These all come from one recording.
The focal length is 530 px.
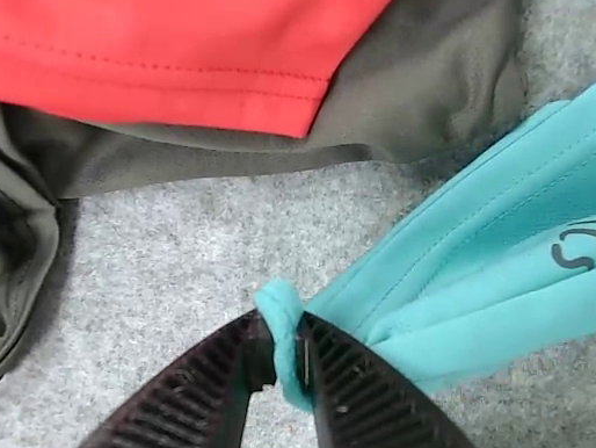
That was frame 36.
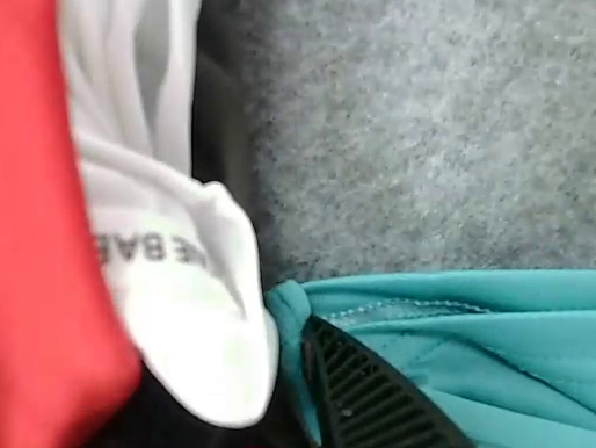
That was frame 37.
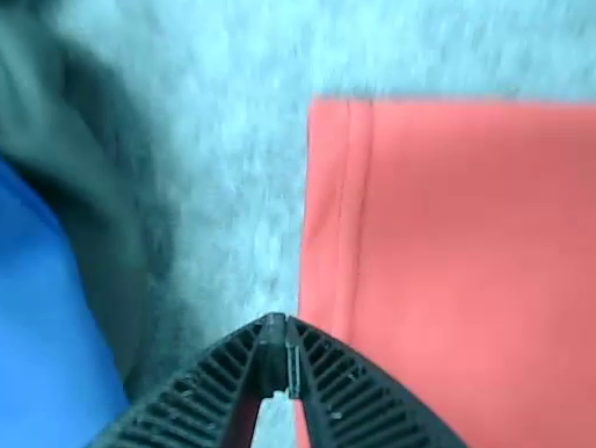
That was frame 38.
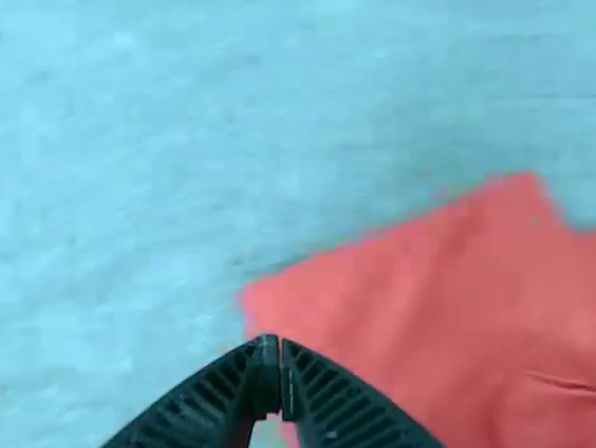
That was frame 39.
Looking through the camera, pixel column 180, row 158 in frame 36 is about 18.3 centimeters away.
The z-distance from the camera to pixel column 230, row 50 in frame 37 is 11.6 centimeters.
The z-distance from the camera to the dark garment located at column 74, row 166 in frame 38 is 13.4 centimeters.
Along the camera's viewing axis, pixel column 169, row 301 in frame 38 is 17.6 centimeters out.
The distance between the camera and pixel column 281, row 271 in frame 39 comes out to 24.9 centimeters.
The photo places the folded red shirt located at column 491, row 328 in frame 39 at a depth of 24.8 centimeters.
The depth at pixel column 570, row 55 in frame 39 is 26.1 centimeters.
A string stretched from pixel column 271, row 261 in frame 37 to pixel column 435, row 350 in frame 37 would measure 4.3 centimeters.
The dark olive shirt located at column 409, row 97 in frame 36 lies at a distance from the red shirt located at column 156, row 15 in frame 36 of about 7.2 centimeters.
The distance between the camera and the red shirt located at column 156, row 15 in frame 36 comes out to 12.2 centimeters.
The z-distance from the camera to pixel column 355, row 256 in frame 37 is 12.4 centimeters.
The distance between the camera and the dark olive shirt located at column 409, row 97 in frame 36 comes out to 15.1 centimeters.
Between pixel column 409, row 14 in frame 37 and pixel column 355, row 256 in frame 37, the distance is 5.5 centimeters.
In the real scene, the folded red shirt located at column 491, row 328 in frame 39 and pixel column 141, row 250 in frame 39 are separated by 16.8 centimeters, point to point.
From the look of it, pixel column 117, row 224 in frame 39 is 24.6 centimeters from the camera.
